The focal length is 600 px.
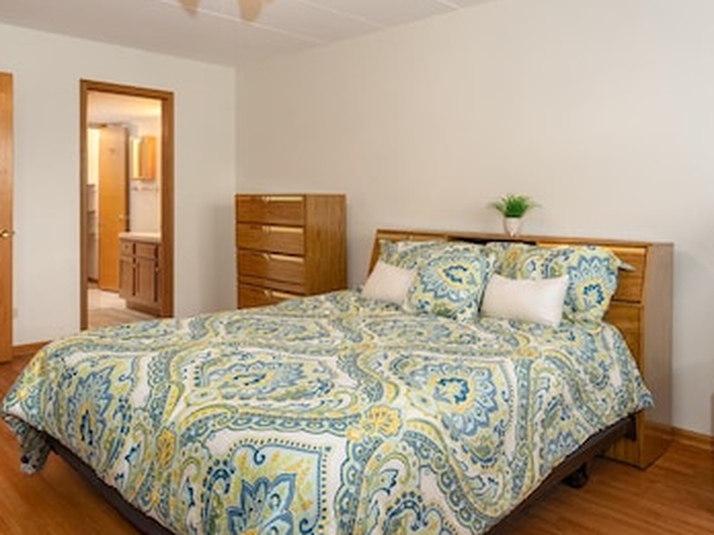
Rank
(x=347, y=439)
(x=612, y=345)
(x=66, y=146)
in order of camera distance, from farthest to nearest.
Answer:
(x=66, y=146) > (x=612, y=345) > (x=347, y=439)

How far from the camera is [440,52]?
395 centimetres

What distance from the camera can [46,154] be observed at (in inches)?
183

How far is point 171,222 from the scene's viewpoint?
5.38 metres

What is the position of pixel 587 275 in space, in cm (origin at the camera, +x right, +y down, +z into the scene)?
(108, 3, 280)

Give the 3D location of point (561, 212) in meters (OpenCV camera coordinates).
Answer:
(1.19, -0.33, 3.45)

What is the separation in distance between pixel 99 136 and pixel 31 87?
3.55 metres

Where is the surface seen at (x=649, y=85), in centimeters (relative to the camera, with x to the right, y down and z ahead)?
(153, -96, 304)

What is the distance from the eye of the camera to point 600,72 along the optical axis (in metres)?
3.21

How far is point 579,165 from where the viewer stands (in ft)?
11.0

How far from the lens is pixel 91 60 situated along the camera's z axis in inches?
187

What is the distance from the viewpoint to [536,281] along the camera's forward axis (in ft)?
9.35

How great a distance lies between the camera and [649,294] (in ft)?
9.17

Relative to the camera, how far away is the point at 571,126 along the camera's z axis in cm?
336

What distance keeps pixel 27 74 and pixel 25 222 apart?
1.12m

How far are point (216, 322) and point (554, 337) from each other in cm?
150

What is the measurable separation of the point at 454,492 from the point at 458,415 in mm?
211

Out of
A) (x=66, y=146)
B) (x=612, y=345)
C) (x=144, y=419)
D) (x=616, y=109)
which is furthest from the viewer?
(x=66, y=146)

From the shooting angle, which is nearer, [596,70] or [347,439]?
[347,439]

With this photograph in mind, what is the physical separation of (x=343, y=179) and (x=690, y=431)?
2867mm

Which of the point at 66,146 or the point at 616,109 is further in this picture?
the point at 66,146

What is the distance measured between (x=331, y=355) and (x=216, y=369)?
43 cm

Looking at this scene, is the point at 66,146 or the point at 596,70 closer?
the point at 596,70
